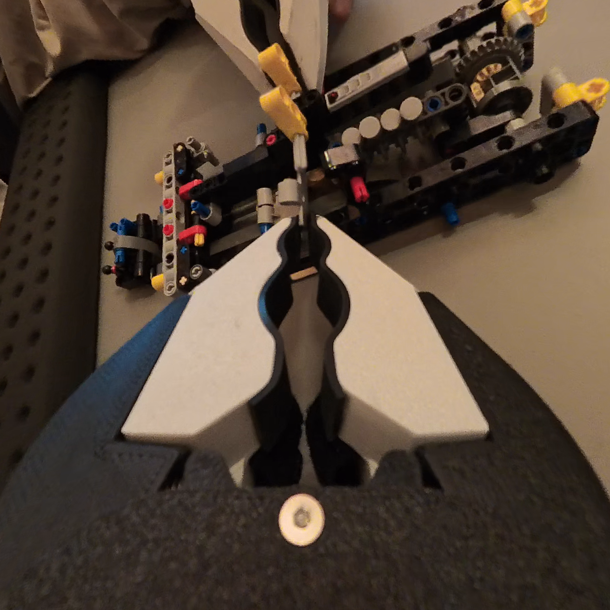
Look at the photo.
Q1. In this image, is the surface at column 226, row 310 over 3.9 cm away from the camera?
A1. yes

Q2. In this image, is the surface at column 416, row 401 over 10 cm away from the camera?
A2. no

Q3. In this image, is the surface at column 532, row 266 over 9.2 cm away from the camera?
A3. yes

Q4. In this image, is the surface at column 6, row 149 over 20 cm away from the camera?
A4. yes

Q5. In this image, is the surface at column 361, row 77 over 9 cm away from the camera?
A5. yes

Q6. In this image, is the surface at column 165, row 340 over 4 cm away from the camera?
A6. yes

